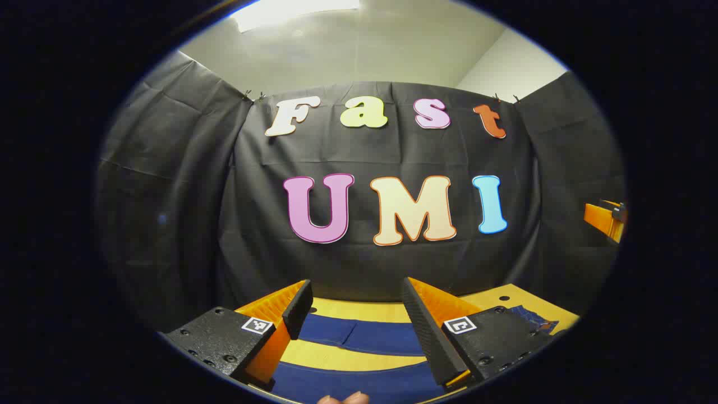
camera to the point at (314, 133) distance pls
=> 27.1 in.
Distance of the point at (365, 111) relative to the point at (314, 133)?
=> 9.7 in.
how far is it the point at (310, 256) to the point at (259, 258)
=> 9.6 in.
How far off is the point at (403, 114) from whoever took this picture?
=> 26.3 in.
what depth is the point at (310, 256) at
=> 25.3 in.
